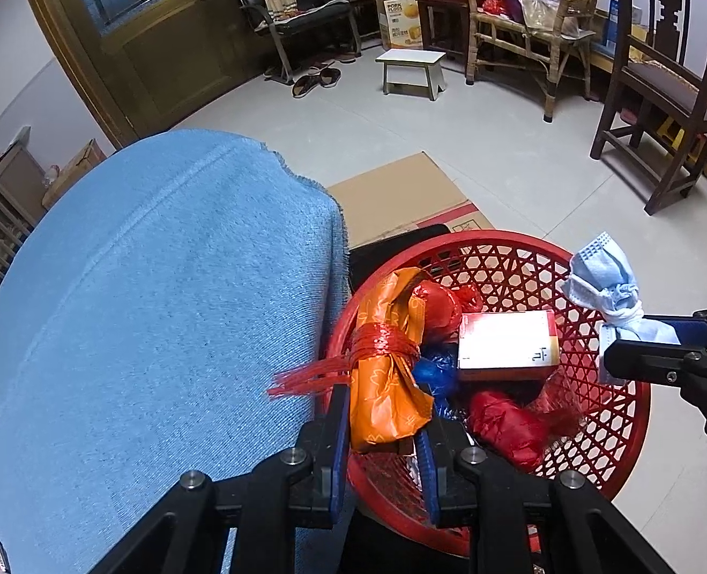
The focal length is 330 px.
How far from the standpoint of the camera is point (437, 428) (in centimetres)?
8.9

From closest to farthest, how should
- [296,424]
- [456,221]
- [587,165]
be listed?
[296,424]
[456,221]
[587,165]

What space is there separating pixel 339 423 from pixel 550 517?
66mm

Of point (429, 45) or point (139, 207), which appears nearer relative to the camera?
point (139, 207)

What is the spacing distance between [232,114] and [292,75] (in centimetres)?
48.9

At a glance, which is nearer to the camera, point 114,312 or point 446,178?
point 114,312

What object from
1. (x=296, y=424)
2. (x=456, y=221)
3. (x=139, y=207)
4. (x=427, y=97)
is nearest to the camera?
(x=296, y=424)

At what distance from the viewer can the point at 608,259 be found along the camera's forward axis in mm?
132

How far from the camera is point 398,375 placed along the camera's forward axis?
108 mm

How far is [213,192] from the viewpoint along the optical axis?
28.2 centimetres

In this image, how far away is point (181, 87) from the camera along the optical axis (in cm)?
189.0

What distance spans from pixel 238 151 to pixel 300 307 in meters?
0.216

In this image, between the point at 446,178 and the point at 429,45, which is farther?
the point at 429,45

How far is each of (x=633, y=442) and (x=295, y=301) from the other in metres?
0.244

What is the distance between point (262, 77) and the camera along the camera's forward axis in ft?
6.841

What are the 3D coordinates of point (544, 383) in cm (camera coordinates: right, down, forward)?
(16.9, 8.4, 24.9)

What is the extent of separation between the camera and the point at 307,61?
201.0 cm

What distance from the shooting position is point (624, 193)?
0.885 metres

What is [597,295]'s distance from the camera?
13.6 cm

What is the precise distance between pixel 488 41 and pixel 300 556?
178.7 cm

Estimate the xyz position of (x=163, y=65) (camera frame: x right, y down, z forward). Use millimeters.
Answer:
(-1385, -1608, 1669)

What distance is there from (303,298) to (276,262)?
33mm

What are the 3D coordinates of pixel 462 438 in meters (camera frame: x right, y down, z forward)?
(0.031, 0.044, 0.084)
